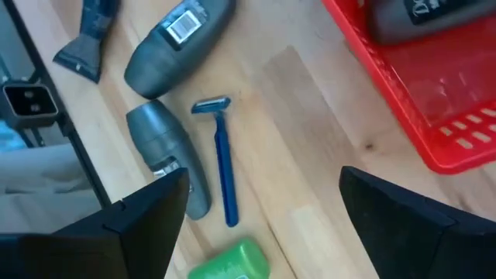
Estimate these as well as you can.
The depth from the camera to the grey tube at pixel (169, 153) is 8.4 inches.
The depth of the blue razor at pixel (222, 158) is 8.8 inches.
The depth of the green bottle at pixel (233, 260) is 8.7 inches.
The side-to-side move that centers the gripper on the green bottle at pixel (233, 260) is 0.9 inches to the left.
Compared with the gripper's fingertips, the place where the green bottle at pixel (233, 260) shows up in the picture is lower.
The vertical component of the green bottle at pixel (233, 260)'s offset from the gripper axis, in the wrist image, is 4.8 inches down.
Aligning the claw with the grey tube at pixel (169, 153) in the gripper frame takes 3.0 inches to the left and 1.2 inches down.
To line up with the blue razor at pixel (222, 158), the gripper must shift left.
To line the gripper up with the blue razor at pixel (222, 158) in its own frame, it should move 1.3 inches to the left and 1.5 inches down.
